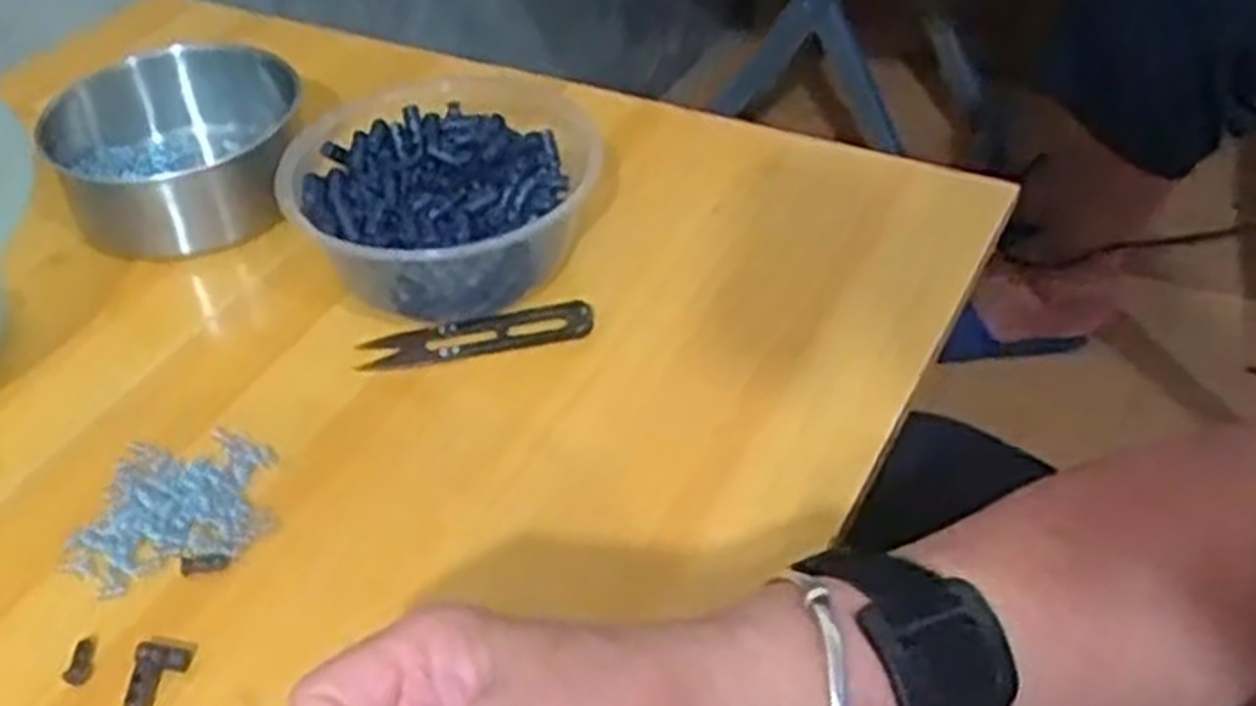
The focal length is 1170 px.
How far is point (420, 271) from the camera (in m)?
0.51
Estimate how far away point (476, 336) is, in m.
0.51
